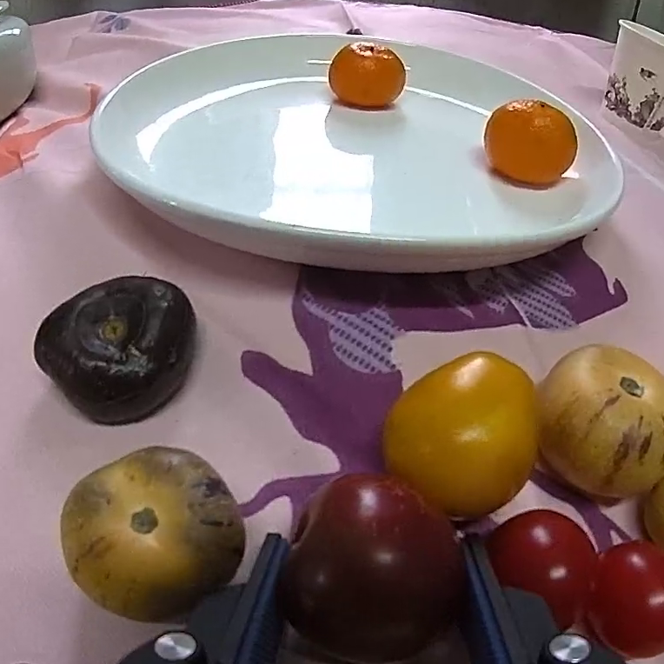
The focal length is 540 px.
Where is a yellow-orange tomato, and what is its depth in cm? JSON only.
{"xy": [462, 434], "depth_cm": 11.7}
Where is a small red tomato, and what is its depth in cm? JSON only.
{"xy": [541, 564], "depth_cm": 10.9}
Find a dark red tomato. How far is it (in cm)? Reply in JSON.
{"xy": [371, 568], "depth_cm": 9.5}
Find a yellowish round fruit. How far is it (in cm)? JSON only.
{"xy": [151, 547], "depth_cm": 9.9}
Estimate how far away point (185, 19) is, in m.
0.37
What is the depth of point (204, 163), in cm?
21.8
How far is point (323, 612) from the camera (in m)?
0.10
